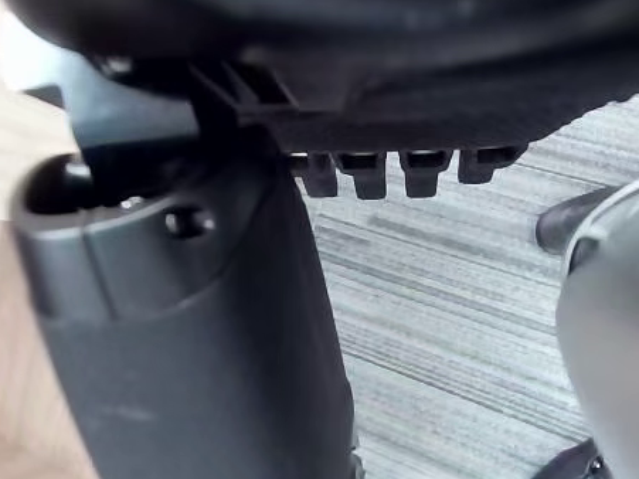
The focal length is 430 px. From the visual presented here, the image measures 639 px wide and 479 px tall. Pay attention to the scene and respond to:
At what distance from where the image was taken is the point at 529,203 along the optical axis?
535mm

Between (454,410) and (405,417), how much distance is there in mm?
68

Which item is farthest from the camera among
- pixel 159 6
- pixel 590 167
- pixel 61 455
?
pixel 61 455

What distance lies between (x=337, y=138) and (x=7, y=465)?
0.81 metres

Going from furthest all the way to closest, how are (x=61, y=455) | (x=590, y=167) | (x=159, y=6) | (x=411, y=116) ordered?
(x=61, y=455) → (x=590, y=167) → (x=411, y=116) → (x=159, y=6)

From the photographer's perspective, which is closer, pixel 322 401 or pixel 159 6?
pixel 159 6

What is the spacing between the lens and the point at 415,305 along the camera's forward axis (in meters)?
0.58

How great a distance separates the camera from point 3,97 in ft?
1.10

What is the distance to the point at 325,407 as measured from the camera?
0.07m

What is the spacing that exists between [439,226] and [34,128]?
44.2 centimetres

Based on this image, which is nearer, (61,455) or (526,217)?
(526,217)

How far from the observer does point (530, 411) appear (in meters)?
0.53

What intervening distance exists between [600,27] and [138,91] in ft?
0.18

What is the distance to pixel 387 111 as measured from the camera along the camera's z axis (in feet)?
0.21

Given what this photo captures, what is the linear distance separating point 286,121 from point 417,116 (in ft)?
0.07

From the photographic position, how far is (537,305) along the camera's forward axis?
52.7cm

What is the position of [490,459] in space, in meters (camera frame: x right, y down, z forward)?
(0.227, 0.293, 0.540)

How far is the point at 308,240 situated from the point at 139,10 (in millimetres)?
37

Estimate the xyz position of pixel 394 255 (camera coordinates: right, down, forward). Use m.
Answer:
(0.106, 0.023, 0.595)

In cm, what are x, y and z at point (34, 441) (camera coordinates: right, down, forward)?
(-42.5, 30.5, 69.9)

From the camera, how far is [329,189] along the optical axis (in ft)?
0.45

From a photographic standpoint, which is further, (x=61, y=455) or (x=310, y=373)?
(x=61, y=455)

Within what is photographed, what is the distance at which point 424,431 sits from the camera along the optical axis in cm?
57.2
